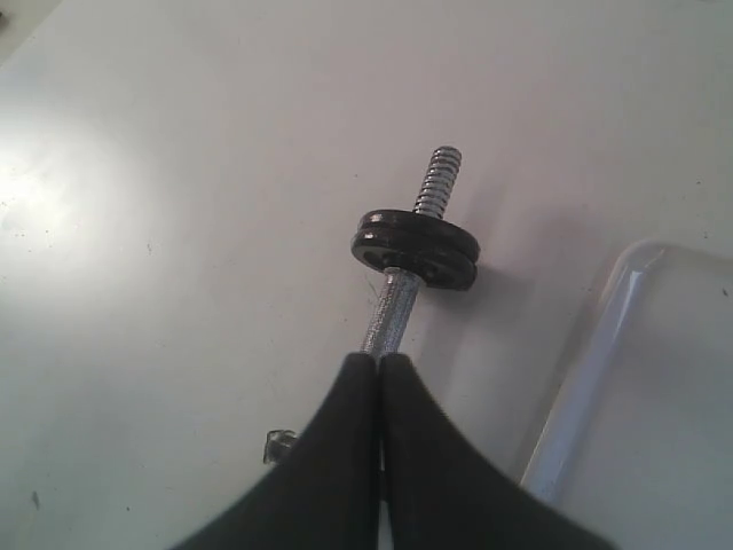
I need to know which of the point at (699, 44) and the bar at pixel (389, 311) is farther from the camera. The point at (699, 44) is more distant.
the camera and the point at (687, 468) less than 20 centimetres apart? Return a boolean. false
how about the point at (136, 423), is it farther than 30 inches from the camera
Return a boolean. false
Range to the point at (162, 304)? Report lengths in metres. It's 0.544 metres away.
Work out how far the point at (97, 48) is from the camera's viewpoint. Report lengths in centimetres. Looks like 83.8 centimetres.
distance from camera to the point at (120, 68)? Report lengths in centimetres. Around 79.1 centimetres.
